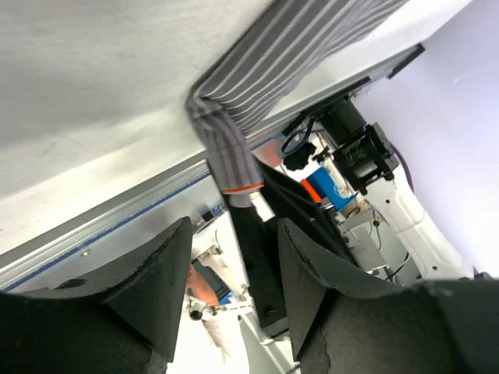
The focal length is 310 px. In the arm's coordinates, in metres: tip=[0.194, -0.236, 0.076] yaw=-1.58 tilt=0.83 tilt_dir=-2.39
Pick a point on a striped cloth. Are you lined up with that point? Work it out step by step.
Striped cloth: at (297, 33)
Going straight down, the gripper lands at: (159, 117)
Offset right in the picture ≈ 0.077 m
Offset up in the picture ≈ 0.016 m
Picture right, in the arm's axes = (cos(yaw), sin(yaw)) = (cos(-1.58), sin(-1.58)) = (-0.009, -1.000)
Picture up, in the arm's axes = (-sin(yaw), cos(yaw)) = (1.000, -0.009)
Move = offset right × picture right + offset up × picture up = 0.077 × (-0.009, -1.000) + 0.016 × (1.000, -0.009) = (0.015, -0.077) m
Target = tip + move = (0.194, -0.236) + (0.015, -0.077) = (0.209, -0.313) m
Length of the move = √(0.015² + (-0.077)²) = 0.078 m
Lined up (within 0.02 m)? 0.078 ≥ 0.02, so no
